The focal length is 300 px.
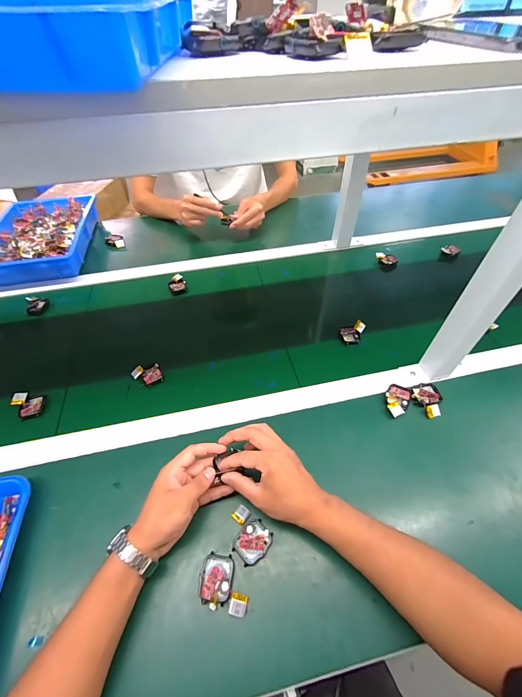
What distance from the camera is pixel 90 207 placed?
0.85 metres

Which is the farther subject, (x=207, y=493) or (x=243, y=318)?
(x=243, y=318)

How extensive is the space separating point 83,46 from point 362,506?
51.7 cm

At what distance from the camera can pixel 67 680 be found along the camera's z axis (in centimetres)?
27.3

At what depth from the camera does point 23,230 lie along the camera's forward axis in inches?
31.15

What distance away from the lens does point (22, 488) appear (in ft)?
1.32

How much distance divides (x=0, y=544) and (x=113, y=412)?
0.680 feet

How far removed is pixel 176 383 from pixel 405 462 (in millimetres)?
389

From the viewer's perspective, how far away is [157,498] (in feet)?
1.16

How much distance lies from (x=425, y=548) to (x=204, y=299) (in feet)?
3.26

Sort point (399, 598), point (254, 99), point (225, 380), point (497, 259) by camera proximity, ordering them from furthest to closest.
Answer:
point (225, 380), point (497, 259), point (399, 598), point (254, 99)

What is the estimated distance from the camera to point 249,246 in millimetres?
845

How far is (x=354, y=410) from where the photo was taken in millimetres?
485

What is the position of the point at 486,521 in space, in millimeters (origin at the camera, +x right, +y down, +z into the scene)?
(296, 227, 396)

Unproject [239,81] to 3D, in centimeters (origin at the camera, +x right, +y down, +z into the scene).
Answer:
(-1.5, -18.5, 21.0)

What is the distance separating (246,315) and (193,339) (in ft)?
0.73

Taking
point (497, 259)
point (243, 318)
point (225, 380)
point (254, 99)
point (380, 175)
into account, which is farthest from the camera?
point (380, 175)

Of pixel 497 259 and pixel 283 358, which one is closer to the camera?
pixel 497 259

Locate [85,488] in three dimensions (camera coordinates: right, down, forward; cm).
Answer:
(-25.1, 20.0, 43.2)

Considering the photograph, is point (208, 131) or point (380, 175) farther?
point (380, 175)

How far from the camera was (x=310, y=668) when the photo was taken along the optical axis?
0.32 meters

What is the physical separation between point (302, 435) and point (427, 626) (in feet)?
0.80

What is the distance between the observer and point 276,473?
347 mm
